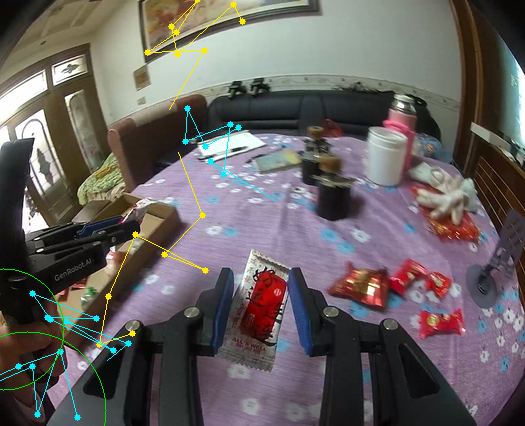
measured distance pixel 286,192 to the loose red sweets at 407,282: 0.258 meters
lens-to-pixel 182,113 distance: 1.429 meters
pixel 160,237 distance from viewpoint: 0.297 meters
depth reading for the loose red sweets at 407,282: 0.181 meters
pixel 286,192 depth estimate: 0.372 meters
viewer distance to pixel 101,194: 1.546 meters
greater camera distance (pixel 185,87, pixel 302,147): Pixel 185,87
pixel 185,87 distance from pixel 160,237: 2.028 meters
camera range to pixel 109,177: 1.678 meters
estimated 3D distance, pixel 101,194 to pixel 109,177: 0.252 meters
